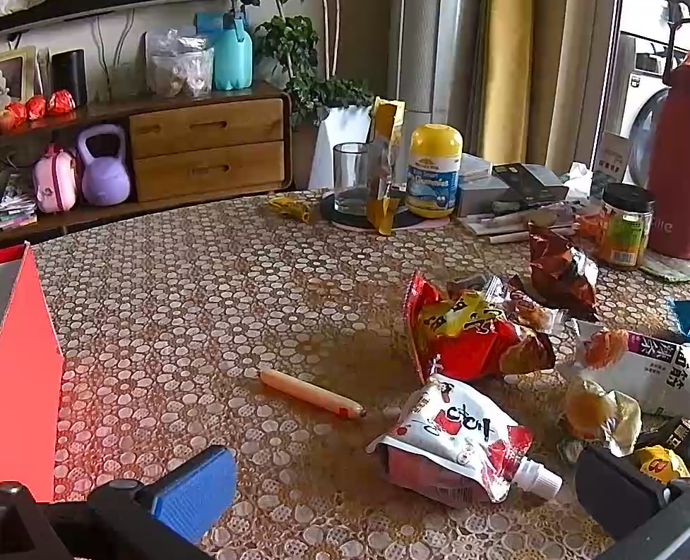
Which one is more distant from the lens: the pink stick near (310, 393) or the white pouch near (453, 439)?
The pink stick.
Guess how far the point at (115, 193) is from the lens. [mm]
1560 millimeters.
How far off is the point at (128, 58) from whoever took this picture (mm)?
1675 millimeters.
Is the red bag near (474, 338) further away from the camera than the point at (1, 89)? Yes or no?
No.
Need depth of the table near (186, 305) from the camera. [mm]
462 millimeters.
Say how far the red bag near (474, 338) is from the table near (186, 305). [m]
0.258 meters.
